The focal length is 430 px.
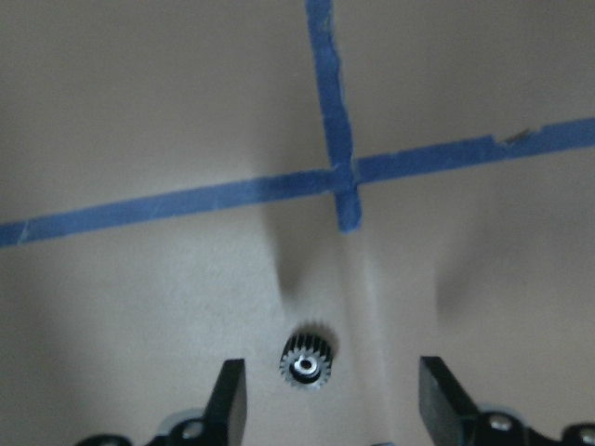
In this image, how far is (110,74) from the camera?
0.532ft

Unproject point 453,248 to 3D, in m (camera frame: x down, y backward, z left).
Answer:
(0.011, -0.168, -0.059)

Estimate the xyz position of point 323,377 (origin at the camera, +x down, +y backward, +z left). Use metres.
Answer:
(0.068, -0.185, -0.009)

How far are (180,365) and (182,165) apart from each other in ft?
0.30

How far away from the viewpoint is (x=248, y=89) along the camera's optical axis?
0.520 feet

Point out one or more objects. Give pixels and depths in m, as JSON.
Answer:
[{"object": "bearing gear", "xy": [306, 357], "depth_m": 0.182}]

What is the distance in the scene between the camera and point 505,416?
106 mm

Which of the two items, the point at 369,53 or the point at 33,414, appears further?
the point at 33,414

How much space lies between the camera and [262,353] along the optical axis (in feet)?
0.62

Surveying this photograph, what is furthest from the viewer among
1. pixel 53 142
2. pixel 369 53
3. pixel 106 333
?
pixel 106 333

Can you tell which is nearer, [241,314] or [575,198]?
[575,198]

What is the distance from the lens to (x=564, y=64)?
0.15 meters

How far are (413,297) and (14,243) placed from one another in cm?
17.2

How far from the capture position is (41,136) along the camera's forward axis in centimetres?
17.2

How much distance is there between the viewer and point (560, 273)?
0.17m

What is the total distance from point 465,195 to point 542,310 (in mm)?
58

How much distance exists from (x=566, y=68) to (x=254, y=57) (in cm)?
10.8

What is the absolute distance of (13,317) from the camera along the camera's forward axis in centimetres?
19.7
